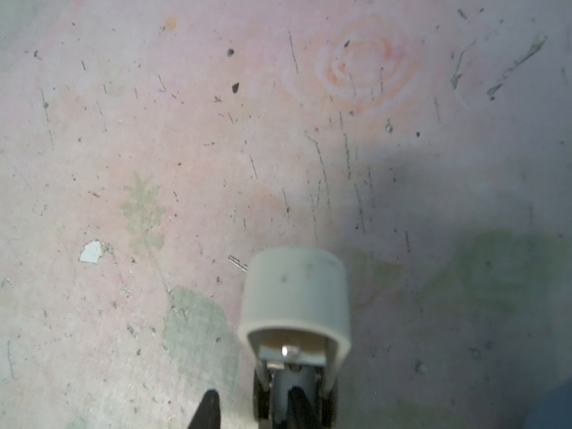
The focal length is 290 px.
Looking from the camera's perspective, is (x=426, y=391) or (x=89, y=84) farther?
(x=89, y=84)

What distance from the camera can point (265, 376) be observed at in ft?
0.29

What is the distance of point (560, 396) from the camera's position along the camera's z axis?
0.09 meters

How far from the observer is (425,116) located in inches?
4.94

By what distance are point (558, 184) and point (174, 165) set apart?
14.8 centimetres

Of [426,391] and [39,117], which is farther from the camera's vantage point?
[39,117]

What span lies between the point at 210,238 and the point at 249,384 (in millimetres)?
59

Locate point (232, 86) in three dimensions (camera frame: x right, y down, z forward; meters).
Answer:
(-0.025, -0.052, 0.131)

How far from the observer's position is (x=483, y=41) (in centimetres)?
12.8

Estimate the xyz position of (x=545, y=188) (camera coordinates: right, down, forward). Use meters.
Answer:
(0.093, -0.008, 0.120)

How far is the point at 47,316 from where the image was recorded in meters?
0.12

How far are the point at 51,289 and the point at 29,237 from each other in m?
0.03

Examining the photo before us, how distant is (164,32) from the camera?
136 millimetres

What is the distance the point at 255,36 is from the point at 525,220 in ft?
0.41

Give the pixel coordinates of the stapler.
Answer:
(296, 294)

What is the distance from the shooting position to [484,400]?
0.366ft

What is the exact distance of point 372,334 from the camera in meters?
0.12
